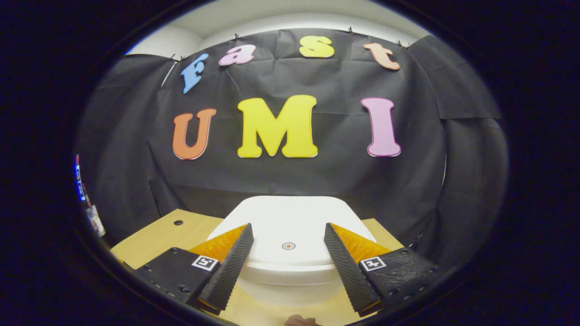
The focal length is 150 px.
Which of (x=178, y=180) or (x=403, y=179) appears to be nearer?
(x=403, y=179)

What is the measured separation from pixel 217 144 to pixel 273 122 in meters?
0.295

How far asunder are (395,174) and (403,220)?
1.024 feet

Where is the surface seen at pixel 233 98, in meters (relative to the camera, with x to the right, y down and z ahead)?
(-0.285, -0.379, 0.580)

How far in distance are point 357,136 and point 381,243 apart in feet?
1.675

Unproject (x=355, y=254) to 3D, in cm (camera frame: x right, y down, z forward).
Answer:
(4.8, 7.5, 8.4)

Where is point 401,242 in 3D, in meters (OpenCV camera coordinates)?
(0.651, 0.507, 0.566)

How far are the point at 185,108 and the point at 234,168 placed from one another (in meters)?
0.544

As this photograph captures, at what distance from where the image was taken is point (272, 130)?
58.3 cm

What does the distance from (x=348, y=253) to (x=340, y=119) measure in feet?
1.882

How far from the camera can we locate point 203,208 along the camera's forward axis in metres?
0.653

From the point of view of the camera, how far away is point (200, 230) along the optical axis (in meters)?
0.495

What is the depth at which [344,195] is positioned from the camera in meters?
0.586

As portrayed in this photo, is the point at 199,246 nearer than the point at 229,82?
Yes

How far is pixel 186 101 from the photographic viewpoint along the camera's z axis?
59.8 centimetres

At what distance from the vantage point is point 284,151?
597mm

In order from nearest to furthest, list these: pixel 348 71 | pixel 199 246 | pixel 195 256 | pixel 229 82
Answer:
pixel 195 256 → pixel 199 246 → pixel 348 71 → pixel 229 82

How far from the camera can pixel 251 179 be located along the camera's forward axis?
616 millimetres

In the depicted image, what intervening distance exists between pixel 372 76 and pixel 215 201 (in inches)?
41.86

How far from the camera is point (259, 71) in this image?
1.812 feet

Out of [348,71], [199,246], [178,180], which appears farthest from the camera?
[178,180]

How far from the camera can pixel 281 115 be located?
57.1cm
